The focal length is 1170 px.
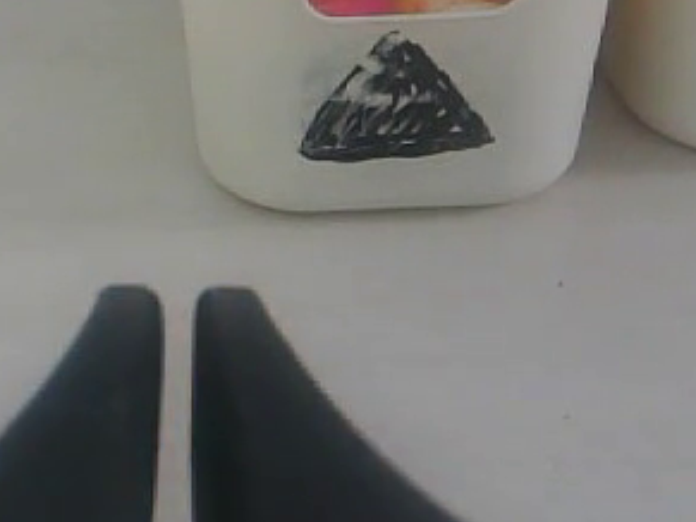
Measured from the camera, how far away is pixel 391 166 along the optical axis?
480mm

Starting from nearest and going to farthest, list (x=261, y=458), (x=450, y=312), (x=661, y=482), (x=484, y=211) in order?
(x=261, y=458) → (x=661, y=482) → (x=450, y=312) → (x=484, y=211)

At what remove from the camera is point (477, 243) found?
1.556ft

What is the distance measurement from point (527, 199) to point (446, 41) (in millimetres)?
86

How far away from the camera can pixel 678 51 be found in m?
0.49

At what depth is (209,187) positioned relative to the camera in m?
0.50

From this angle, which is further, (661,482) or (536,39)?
(536,39)

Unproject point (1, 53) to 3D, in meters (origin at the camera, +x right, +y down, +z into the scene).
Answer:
(-0.185, -0.109, 0.608)

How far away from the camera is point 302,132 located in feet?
1.52

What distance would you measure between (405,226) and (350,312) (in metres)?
0.06

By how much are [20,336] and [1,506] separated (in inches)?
14.40

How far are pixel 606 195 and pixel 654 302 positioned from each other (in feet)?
0.22

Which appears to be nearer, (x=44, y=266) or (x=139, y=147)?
(x=44, y=266)

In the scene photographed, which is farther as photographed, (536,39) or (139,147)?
(139,147)

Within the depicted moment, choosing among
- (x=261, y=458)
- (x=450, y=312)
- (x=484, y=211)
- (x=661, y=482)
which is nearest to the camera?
(x=261, y=458)

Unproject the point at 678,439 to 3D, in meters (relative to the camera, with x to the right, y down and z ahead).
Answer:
(0.100, 0.053, 0.394)

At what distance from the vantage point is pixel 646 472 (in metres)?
0.38

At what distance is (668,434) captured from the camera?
0.40 metres

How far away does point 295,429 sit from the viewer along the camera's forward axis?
0.09 meters

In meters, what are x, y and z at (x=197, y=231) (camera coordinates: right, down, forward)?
(-0.061, -0.012, 0.480)

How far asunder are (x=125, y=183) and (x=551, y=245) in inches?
7.05

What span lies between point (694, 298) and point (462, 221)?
9.0 centimetres

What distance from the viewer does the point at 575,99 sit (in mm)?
475
